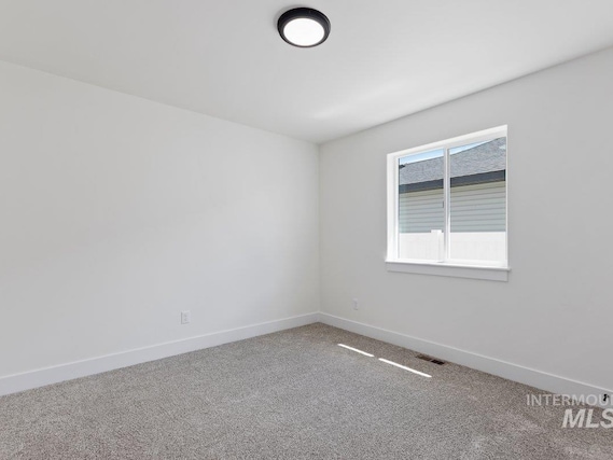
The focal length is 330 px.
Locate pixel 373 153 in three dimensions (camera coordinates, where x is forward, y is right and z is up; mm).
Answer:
(3810, 780, 890)

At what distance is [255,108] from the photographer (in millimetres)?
3321

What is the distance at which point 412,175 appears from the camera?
359 centimetres

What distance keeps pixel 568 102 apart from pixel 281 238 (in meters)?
3.05

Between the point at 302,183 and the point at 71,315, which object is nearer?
the point at 71,315

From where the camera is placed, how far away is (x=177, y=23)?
6.66ft

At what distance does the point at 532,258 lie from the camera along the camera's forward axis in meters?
2.52

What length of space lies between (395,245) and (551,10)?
7.80 feet

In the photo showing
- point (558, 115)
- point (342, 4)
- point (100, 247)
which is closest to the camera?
point (342, 4)

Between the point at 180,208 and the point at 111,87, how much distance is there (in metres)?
1.19

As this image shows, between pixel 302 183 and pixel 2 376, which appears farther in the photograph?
pixel 302 183

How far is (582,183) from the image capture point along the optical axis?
2.27 meters

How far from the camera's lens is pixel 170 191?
10.8 feet

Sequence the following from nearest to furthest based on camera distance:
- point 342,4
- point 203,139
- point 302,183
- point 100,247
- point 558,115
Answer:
point 342,4 → point 558,115 → point 100,247 → point 203,139 → point 302,183

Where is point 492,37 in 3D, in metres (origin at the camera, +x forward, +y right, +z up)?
(2.08, 1.20, 1.24)

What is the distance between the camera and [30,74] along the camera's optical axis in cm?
261

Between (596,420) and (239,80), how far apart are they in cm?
346

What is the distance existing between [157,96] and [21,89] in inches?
38.1

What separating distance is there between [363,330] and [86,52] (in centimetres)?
362

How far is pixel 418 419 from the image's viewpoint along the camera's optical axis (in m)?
2.07

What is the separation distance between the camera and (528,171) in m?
2.54

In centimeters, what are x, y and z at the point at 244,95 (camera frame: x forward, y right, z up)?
(302, -57, 123)

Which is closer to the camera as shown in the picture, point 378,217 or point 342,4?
point 342,4
